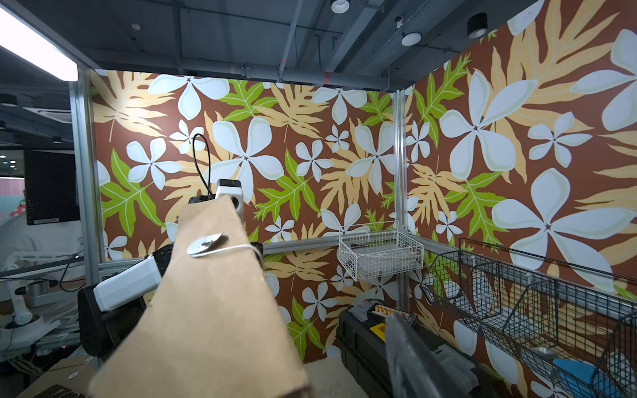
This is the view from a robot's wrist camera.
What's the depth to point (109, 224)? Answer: 0.645 meters
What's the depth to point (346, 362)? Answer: 0.758 meters
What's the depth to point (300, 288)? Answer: 0.830 meters
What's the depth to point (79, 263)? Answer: 0.717 meters
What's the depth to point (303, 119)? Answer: 0.793 meters
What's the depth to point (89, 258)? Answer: 0.612 meters
